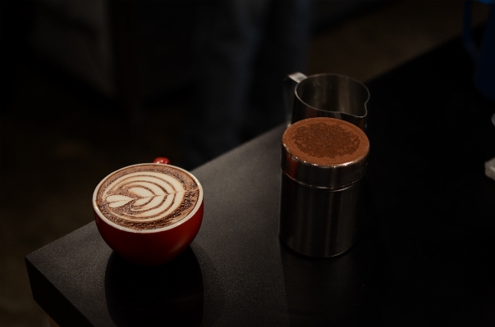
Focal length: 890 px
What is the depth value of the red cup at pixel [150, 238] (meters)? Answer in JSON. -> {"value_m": 0.728}
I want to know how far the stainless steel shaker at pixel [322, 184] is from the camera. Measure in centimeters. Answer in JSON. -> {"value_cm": 74.1}
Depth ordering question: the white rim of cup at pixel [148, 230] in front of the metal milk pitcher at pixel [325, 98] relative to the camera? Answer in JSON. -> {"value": true}
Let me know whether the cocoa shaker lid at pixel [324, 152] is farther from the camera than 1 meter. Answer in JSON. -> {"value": false}
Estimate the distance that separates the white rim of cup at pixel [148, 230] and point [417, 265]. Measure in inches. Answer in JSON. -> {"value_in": 9.5}
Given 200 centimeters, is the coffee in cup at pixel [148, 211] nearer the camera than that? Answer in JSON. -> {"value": true}
